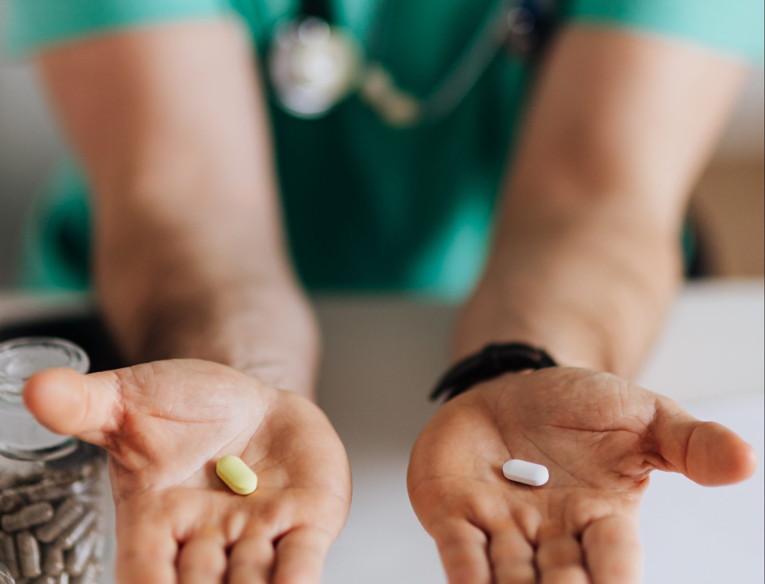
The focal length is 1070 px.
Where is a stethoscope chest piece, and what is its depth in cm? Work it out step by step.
Position in the image: (313, 66)
Edges: (311, 118), (315, 17)
Size in pixels = √((315 - 311)² + (118 - 17)²) = 101 px
Physical size ≈ 5.8 cm
Distance = focal length · physical size / size in pixels = 1070 · 5.8 / 101 = 61.4 cm
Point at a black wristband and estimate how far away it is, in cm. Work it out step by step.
Position in the image: (490, 367)
Edges: (431, 394), (542, 350)
Size in pixels = √((542 - 431)² + (394 - 350)²) = 119 px
Physical size ≈ 4.8 cm
Distance = focal length · physical size / size in pixels = 1070 · 4.8 / 119 = 43.2 cm
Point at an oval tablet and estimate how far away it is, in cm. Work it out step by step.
Position in the image: (526, 472)
Edges: (502, 467), (549, 477)
Size in pixels = √((549 - 502)² + (477 - 467)²) = 48 px
Physical size ≈ 1.7 cm
Distance = focal length · physical size / size in pixels = 1070 · 1.7 / 48 = 37.9 cm
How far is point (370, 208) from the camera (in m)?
0.68
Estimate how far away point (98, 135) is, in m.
0.56
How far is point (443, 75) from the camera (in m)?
0.64
